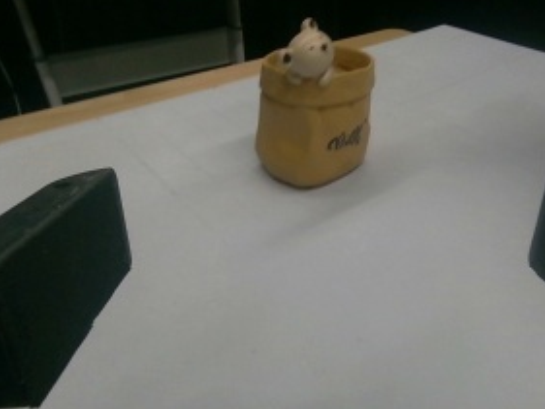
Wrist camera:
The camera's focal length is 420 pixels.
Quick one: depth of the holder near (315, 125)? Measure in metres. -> Approximately 0.265 m
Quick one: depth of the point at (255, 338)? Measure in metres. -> Approximately 0.197 m
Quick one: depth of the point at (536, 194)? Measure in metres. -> Approximately 0.279 m
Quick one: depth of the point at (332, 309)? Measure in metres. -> Approximately 0.209 m
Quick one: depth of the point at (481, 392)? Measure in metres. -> Approximately 0.168 m
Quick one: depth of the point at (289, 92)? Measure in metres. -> Approximately 0.259 m
